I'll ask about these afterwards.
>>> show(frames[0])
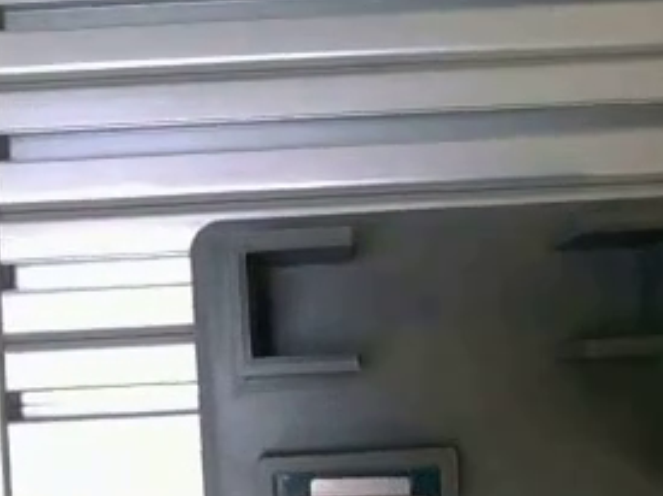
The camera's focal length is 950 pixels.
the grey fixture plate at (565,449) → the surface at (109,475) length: 13.7 cm
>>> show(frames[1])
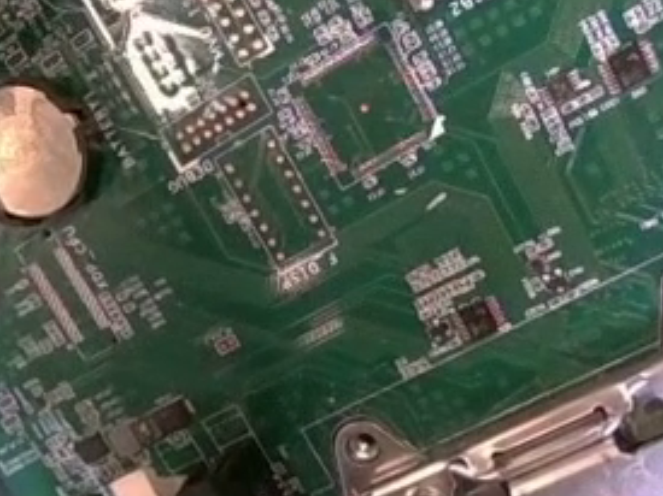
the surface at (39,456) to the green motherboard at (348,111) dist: 8.1 cm
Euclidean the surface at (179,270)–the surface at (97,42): 3.6 cm
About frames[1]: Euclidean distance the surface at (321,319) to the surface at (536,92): 4.6 cm
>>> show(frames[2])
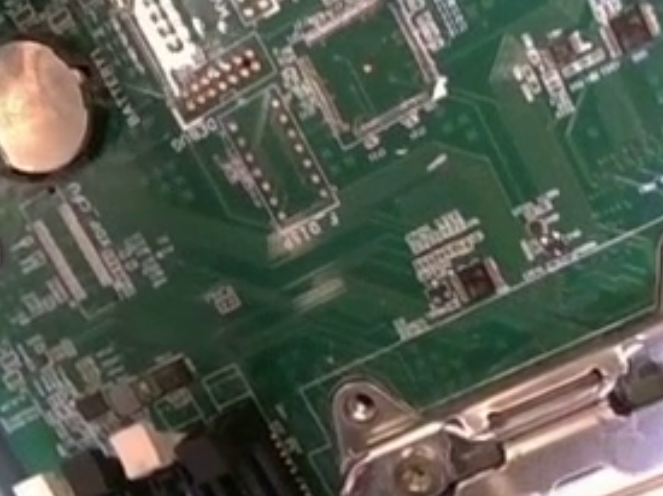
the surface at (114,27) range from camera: 15.1 cm
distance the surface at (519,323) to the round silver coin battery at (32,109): 8.2 cm
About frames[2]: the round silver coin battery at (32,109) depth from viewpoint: 15.0 cm
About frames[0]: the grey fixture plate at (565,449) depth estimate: 27.7 cm
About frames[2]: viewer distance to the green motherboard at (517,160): 14.2 cm
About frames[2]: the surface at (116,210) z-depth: 15.6 cm
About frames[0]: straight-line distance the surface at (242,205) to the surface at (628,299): 11.9 cm
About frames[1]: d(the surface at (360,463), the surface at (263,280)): 3.3 cm
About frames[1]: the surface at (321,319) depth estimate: 14.9 cm
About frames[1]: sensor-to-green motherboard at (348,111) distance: 14.3 cm
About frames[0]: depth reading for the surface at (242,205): 29.2 cm
